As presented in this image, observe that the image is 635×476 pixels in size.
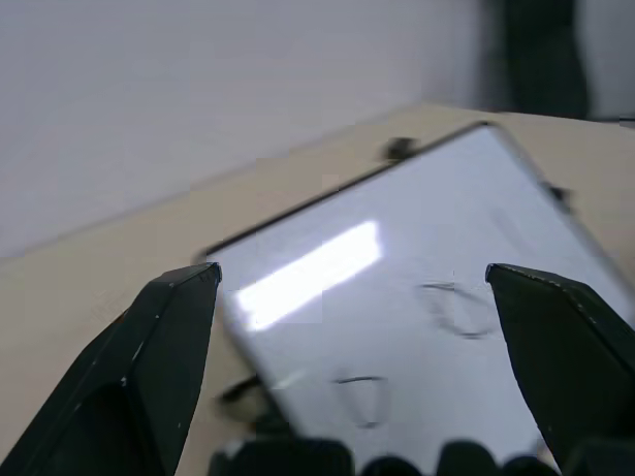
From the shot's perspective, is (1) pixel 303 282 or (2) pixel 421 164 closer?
(1) pixel 303 282

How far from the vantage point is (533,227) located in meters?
0.30

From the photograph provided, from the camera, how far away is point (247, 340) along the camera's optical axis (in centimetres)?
20.3

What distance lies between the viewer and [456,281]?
0.845ft

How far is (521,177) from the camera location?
32.1 cm

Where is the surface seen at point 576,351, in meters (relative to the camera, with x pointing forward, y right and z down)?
(0.070, 0.045, 0.020)

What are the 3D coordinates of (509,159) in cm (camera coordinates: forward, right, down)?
(32.5, 15.4, -6.3)

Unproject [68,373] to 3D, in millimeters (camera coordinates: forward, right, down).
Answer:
(61, -37, 20)

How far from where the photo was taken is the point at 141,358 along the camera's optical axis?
0.203ft

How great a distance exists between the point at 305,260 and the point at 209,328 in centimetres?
13.7

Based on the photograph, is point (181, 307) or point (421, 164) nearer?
point (181, 307)

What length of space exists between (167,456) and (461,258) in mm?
232

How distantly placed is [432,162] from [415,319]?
0.395 feet

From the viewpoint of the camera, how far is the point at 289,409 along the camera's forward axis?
0.19 metres

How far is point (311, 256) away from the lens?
0.764 ft

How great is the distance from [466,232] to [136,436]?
25.2 cm

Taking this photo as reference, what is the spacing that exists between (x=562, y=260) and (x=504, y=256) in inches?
2.11

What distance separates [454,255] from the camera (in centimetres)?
26.6

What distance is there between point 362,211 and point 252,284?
0.282 feet

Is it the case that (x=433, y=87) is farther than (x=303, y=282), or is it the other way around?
(x=433, y=87)

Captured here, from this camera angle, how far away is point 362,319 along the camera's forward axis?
0.23m

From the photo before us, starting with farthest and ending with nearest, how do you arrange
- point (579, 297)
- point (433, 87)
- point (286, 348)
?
point (433, 87) > point (286, 348) > point (579, 297)

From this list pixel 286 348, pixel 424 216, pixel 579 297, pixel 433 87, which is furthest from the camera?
pixel 433 87
